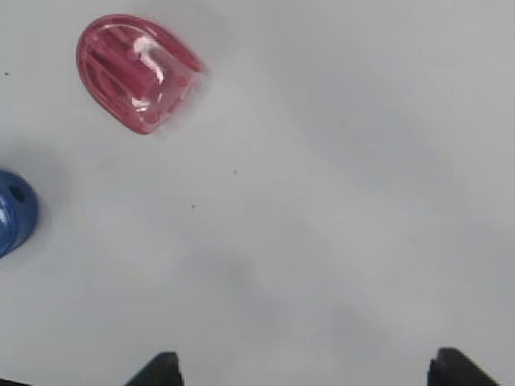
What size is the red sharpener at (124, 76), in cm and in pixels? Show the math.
True size ≈ 3.7 cm
Opposite edges: (100, 104), (167, 30)
Size in the image = √((167 − 100)² + (104 − 30)²) = 100 px
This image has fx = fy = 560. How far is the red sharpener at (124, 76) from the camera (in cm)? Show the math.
Distance from the camera = focal length × true size ÷ size in the image = 560 × 3.7 ÷ 100 = 20.7 cm
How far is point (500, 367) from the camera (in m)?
0.27
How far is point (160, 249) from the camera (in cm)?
24.9
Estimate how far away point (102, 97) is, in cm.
21.4
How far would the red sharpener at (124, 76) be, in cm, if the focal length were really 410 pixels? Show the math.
Distance from the camera = focal length × true size ÷ size in the image = 410 × 3.7 ÷ 100 = 15.2 cm
